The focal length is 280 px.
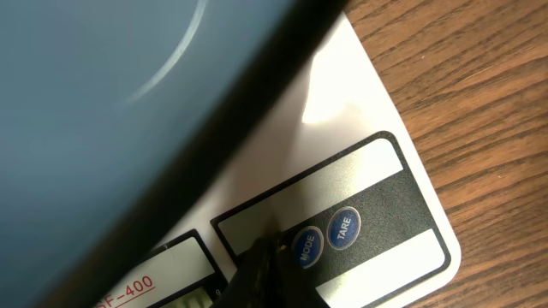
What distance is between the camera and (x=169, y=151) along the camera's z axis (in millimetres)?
105

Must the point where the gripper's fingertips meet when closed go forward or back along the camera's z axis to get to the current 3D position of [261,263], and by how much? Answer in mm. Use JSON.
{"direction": "back", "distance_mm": 21}

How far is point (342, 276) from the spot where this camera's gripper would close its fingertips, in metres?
0.026

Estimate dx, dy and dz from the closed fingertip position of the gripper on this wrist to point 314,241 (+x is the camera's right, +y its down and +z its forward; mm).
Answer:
(15, -4, 1)

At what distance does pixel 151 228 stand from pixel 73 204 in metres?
0.035

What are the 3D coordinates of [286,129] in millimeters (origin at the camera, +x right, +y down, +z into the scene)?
(4, -8, 93)

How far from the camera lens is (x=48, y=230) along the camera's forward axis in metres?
0.107

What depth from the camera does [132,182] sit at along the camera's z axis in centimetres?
10.6

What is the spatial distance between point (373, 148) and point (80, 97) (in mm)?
112

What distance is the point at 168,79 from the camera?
0.106m

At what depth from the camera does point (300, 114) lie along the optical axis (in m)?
0.093

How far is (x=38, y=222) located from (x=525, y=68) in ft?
0.668

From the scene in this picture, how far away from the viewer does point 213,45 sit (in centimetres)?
10.6

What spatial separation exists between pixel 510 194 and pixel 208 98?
127 mm

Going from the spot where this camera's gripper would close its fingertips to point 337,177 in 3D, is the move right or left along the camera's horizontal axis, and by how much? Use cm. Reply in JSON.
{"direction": "right", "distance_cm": 2.2}

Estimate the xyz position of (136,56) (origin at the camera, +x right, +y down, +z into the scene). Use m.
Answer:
(-0.053, -0.038, 0.106)

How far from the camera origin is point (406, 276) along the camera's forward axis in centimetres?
9.8

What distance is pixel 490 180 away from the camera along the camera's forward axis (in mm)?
112

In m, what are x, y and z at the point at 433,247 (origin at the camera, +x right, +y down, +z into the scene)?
(0.056, 0.033, 0.097)

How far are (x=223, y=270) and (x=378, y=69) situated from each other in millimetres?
98

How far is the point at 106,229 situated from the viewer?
4.19 inches

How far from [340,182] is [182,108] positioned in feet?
0.212
